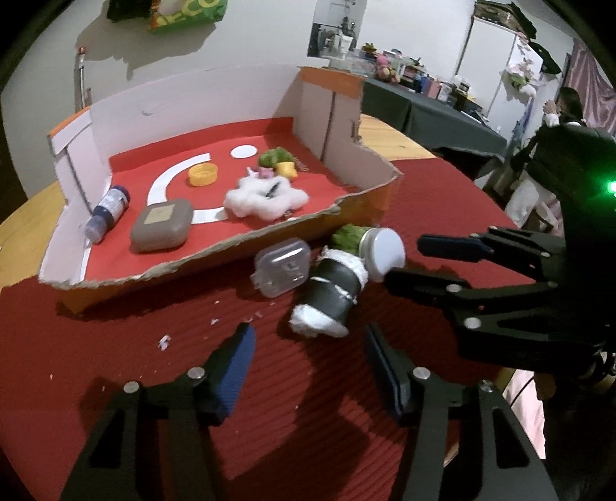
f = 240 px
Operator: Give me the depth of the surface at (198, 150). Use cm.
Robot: Around 25.0 cm.
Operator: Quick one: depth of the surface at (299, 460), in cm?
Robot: That's 9.3 cm.
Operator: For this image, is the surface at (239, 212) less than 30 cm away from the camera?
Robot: yes
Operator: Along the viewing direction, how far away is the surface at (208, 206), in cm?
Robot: Its depth is about 19.0 cm.
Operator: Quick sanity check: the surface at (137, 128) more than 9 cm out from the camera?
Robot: yes
